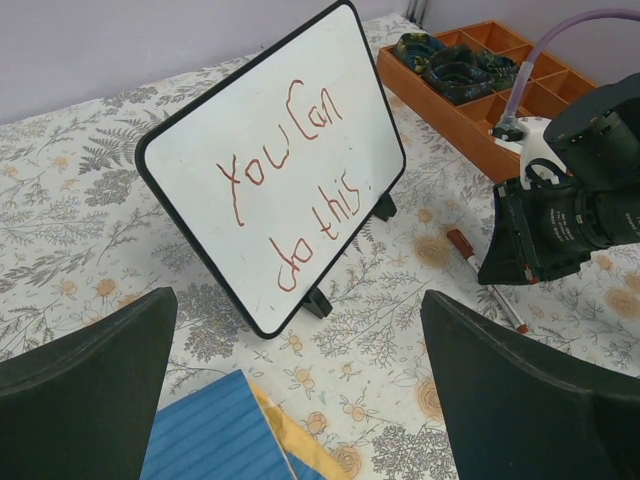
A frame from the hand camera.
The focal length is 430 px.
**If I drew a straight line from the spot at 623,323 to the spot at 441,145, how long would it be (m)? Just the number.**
0.32

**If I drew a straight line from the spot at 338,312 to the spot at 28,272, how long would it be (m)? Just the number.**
0.33

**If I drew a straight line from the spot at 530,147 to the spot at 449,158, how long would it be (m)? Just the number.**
0.23

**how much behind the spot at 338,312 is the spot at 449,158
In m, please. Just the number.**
0.17

